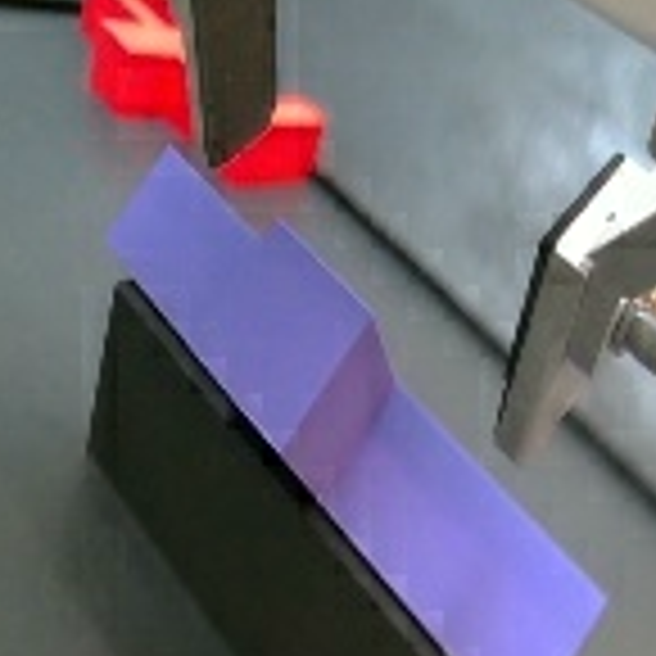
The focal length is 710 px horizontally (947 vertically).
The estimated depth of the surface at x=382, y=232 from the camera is 427 millimetres.
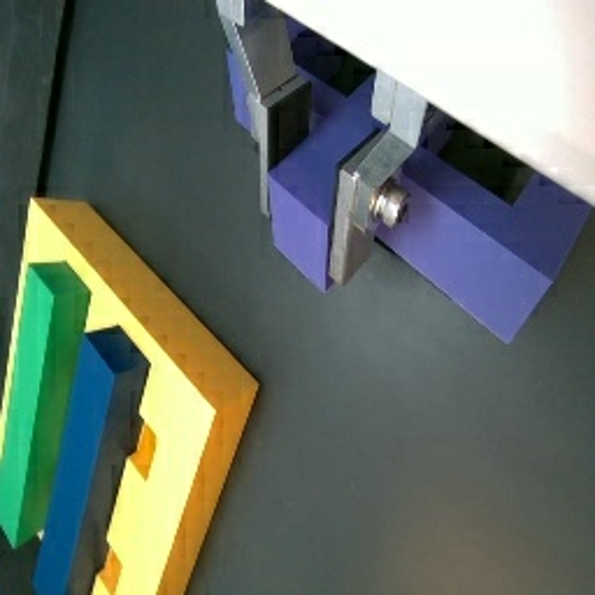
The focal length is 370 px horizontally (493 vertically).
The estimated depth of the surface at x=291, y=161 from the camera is 151 millimetres.
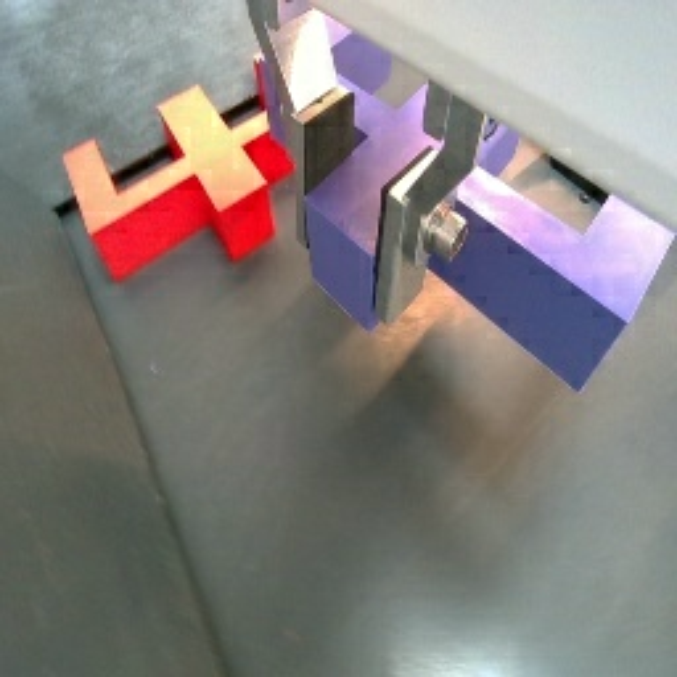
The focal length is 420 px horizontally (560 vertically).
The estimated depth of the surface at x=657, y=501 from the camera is 174 millimetres.
